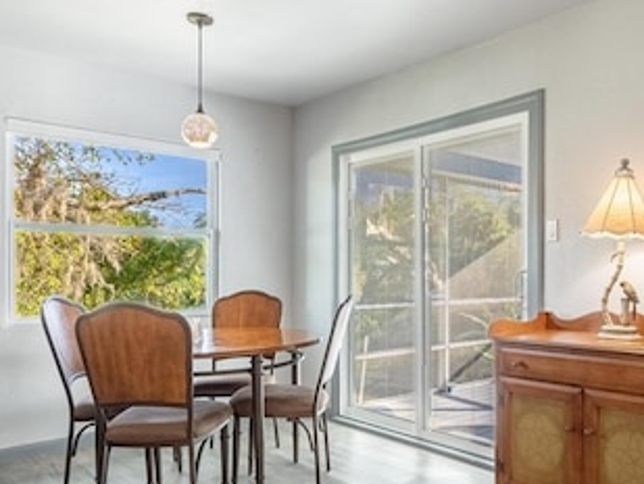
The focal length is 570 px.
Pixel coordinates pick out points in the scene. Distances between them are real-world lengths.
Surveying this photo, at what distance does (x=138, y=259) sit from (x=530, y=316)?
2.70 m

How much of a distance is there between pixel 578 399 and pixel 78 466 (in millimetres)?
2815

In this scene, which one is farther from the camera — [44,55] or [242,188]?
[242,188]

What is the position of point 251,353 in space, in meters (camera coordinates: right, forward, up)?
(-0.30, 2.60, -0.51)

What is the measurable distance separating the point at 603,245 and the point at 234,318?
2.35 metres

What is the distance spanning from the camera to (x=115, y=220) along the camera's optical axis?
415 centimetres

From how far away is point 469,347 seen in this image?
348cm

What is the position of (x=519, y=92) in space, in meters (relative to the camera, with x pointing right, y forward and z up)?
(1.12, 3.13, 0.82)

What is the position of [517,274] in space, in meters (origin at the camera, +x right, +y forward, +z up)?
(1.13, 3.14, -0.19)

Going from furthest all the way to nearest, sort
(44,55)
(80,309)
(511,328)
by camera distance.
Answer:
(44,55) → (80,309) → (511,328)

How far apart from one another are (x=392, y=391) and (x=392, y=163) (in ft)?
5.26

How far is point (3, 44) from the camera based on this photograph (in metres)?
3.78

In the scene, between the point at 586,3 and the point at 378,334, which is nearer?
the point at 586,3

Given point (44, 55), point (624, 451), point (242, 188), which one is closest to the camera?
point (624, 451)

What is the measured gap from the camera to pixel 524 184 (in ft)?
10.2

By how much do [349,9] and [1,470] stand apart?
126 inches

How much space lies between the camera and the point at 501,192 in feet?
10.8

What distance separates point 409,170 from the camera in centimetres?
390

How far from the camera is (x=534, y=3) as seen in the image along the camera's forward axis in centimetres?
286

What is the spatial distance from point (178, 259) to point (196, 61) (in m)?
1.39

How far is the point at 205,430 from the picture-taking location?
2.47 metres

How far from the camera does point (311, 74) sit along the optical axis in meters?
4.08
